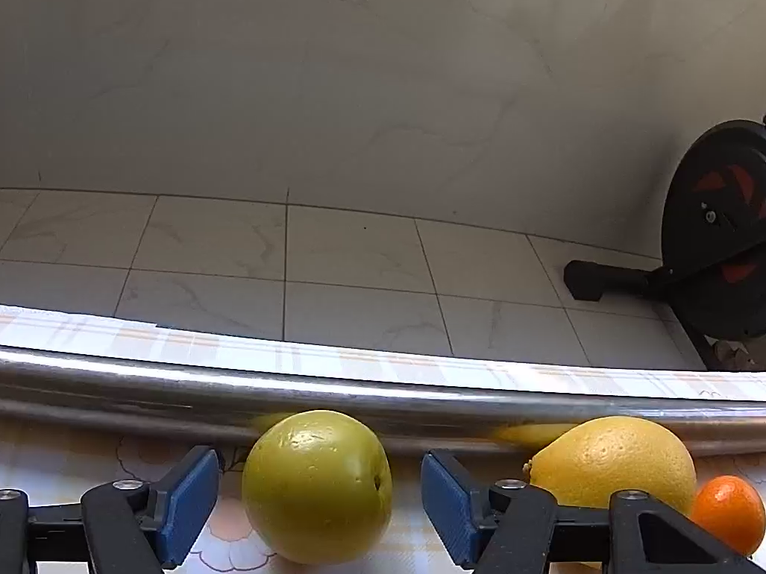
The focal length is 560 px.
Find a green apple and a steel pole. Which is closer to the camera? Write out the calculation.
Green apple: pixel (317, 485), depth ≈ 15.0 cm
Steel pole: pixel (30, 364), depth ≈ 18.3 cm
Compare the depths: 15.0 < 18.3
Closer: green apple
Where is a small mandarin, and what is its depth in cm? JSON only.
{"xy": [729, 513], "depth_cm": 16.6}
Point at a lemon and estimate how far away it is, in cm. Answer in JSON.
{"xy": [615, 465], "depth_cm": 15.7}
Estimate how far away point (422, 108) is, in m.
1.096
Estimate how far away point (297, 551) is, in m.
0.155
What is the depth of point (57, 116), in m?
1.065
